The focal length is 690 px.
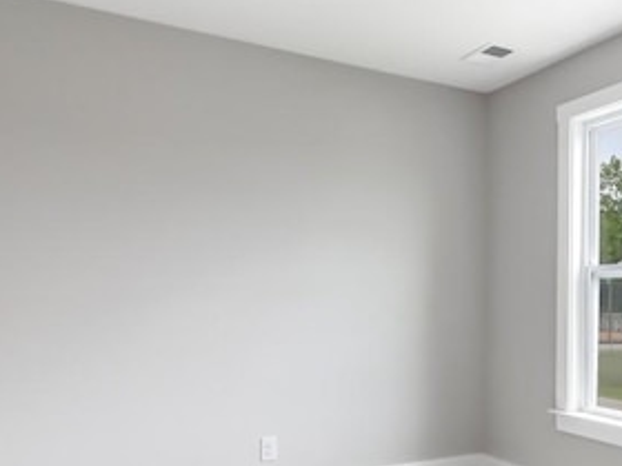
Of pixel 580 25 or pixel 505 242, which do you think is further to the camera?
pixel 505 242

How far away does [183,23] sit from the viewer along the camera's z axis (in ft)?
12.2

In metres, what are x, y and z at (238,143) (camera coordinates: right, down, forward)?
(-0.35, -0.46, 3.86)

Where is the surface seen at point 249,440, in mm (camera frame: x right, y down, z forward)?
(-311, 1119, 3724)

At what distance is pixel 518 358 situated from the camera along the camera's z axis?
4.04 m

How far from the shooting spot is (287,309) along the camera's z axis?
12.7 ft

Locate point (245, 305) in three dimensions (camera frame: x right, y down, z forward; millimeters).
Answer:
(-326, 396, 3793)

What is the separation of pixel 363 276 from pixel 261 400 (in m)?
0.92

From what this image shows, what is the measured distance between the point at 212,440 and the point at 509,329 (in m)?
1.88

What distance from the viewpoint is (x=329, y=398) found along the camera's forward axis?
3927 mm

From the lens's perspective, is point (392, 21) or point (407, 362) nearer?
point (392, 21)

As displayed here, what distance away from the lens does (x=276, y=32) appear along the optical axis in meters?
3.74

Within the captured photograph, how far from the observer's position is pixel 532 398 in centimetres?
389

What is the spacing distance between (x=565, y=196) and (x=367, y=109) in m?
1.27

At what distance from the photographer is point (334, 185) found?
406 centimetres

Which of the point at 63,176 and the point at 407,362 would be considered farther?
the point at 407,362

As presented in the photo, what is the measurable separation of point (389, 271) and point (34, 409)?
1975 mm

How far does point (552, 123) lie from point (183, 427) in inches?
103

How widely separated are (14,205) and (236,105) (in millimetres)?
1170

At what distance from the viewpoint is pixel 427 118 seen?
4336 mm

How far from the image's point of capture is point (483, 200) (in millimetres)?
4437
